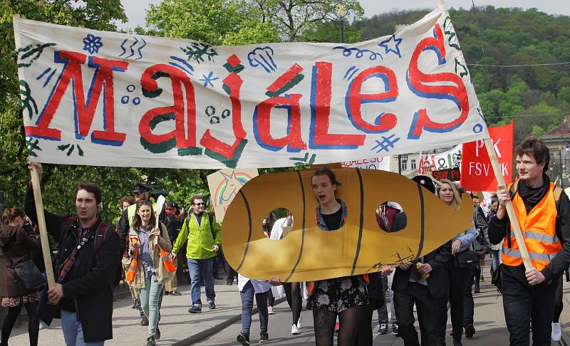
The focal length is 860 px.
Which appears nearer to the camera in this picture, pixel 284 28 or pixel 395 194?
pixel 395 194

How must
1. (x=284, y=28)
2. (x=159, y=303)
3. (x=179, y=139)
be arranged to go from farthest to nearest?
1. (x=284, y=28)
2. (x=159, y=303)
3. (x=179, y=139)

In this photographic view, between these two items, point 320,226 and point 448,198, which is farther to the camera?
point 448,198

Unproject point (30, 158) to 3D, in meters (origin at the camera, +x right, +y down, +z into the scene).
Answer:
(-1.86, -0.11, 6.28)

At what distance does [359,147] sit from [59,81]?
7.74ft

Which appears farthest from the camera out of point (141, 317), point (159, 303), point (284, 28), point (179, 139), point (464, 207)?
point (284, 28)

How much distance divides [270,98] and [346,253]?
4.51 feet

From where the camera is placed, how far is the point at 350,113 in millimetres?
6832

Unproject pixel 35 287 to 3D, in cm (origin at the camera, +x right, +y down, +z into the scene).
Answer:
(-290, 134, 998)

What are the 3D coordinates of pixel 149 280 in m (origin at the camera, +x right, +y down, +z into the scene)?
(-1.72, 1.37, 10.98)

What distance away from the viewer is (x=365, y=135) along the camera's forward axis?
6.79 m

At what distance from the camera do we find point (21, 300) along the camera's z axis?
1002 cm

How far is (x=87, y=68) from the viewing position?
6625 mm

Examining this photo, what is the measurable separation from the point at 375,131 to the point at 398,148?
23 cm

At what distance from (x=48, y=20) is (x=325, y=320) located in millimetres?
21419

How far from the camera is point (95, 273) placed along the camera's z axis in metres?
6.09

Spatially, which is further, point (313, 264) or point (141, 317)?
point (141, 317)

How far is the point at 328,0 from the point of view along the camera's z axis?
173 ft

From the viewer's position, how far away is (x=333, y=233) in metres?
6.93

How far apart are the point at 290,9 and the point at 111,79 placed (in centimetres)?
4679

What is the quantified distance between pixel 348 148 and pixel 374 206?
607 millimetres

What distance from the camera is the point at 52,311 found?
6301mm

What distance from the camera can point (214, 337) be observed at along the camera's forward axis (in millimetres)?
12148
